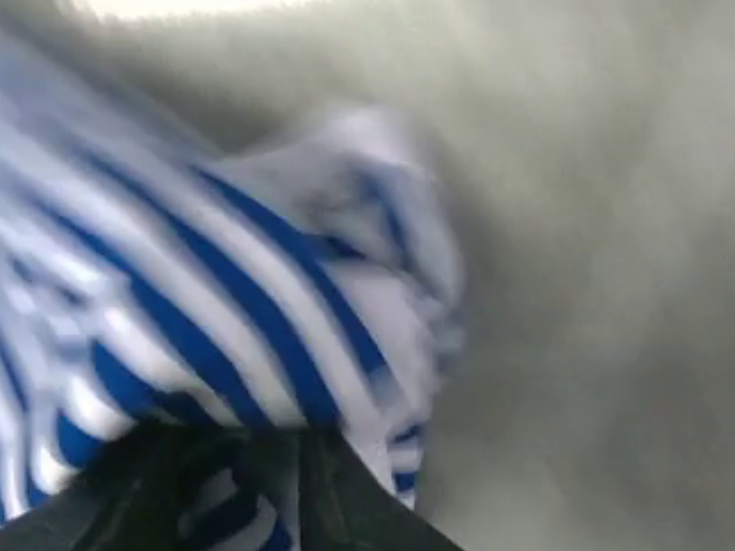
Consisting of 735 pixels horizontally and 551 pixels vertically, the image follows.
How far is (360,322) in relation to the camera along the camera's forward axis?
127mm

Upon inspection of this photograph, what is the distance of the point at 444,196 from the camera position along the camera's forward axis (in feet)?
0.488

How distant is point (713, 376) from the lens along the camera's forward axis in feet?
0.471

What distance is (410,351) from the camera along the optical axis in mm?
133

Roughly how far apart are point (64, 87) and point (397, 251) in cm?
6.4

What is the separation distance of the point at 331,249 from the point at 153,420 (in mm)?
35

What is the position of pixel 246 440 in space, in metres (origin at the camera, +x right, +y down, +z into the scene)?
(-0.018, 0.024, 0.127)

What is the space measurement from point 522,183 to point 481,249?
0.041ft

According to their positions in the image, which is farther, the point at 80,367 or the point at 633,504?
the point at 633,504

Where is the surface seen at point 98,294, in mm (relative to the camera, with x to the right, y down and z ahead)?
(-39, 3, 126)

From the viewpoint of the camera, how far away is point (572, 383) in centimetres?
15.1

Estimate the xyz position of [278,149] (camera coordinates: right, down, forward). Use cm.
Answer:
(-1.5, -2.1, 15.0)

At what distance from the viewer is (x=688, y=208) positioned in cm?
13.8

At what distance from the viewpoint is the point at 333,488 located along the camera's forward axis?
0.349 feet

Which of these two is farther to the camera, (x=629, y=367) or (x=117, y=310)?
(x=629, y=367)

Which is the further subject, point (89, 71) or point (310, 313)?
point (89, 71)

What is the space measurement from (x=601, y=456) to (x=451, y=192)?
0.166 ft

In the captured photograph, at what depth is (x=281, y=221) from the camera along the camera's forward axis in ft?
0.420

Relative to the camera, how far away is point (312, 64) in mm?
150

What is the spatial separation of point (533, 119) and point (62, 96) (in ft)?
0.252

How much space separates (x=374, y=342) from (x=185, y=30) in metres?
0.067
